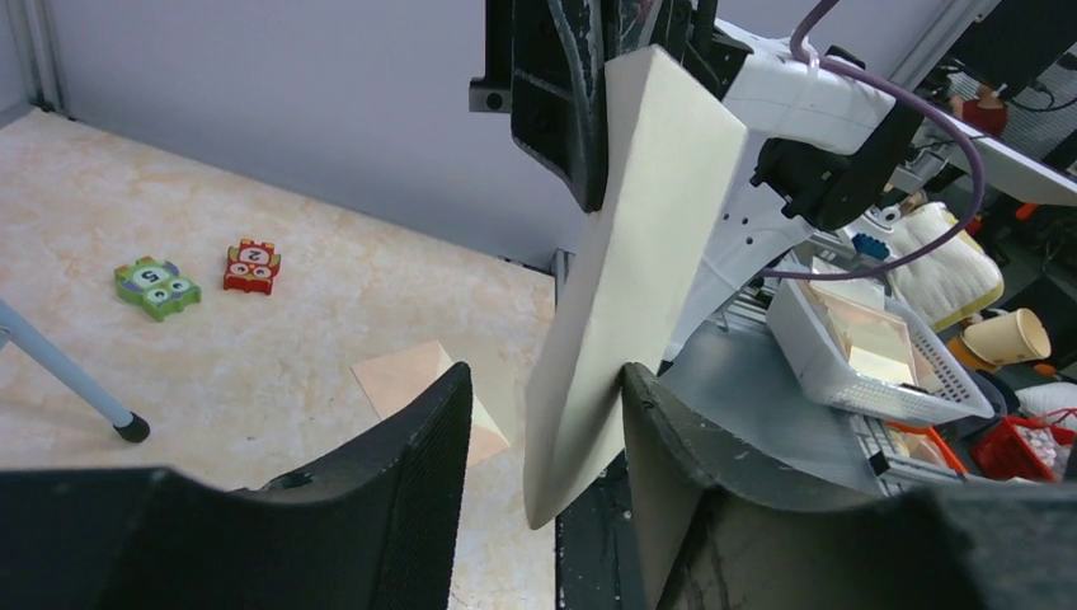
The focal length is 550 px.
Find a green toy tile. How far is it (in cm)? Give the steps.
Location: (155, 289)
Opposite edges: (123, 266), (186, 306)
Size in pixels = sqrt((186 - 123)^2 + (306 - 266)^2) = 75 px
Physical size: about 7.4 cm
Distance = focal length * physical size / size in pixels = 550 * 7.4 / 75 = 54.3 cm
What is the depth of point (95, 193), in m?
0.624
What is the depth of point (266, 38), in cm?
68.6
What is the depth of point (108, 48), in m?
0.692
